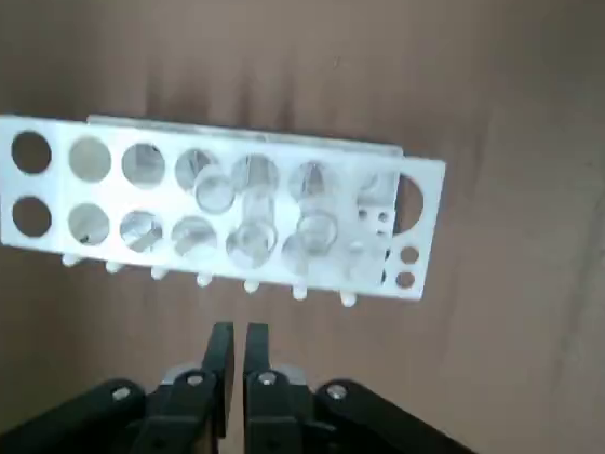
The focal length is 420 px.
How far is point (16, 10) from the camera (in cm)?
29.4
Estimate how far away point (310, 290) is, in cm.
31.1
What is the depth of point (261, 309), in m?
0.317
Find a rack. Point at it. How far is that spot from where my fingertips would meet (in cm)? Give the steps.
Where the fingertips would meet: at (242, 343), depth ≈ 15.6 cm
Rack: at (171, 201), depth ≈ 20.6 cm
Forward = object depth - fingertip depth = 20.6 - 15.6 = 5.0 cm
Right of the fingertips ≈ -3.8 cm
Down from the fingertips ≈ -5.2 cm
Distance = √(forward² + right² + down²) = √(5.0² + (-3.8)² + (-5.2)²) = 8.2 cm
